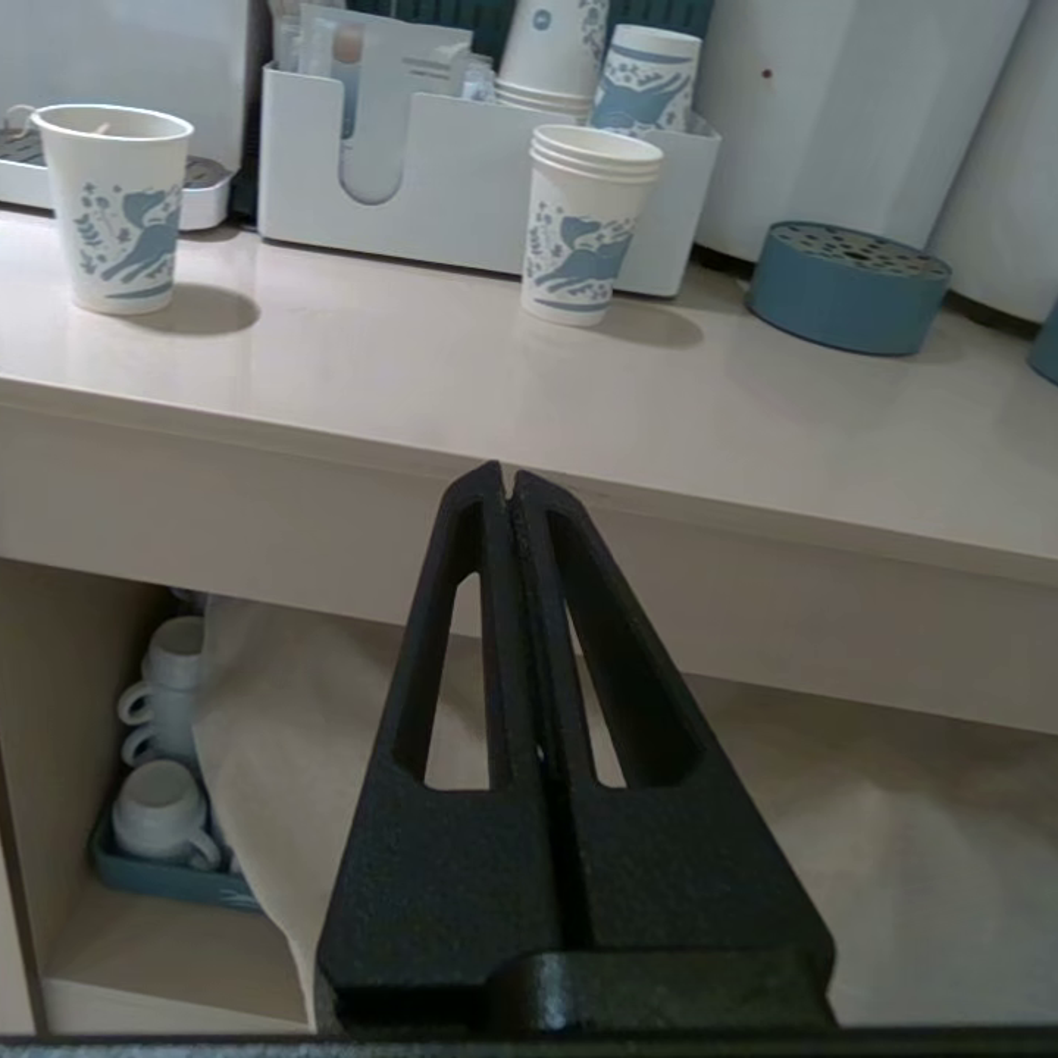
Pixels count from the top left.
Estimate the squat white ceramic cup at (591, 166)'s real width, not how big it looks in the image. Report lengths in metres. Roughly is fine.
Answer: 0.06 m.
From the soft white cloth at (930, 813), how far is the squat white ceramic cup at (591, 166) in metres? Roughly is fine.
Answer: 0.51 m.
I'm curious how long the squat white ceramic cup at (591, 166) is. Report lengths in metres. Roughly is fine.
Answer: 0.11 m.
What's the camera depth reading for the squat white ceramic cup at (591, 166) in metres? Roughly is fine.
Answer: 0.53 m.
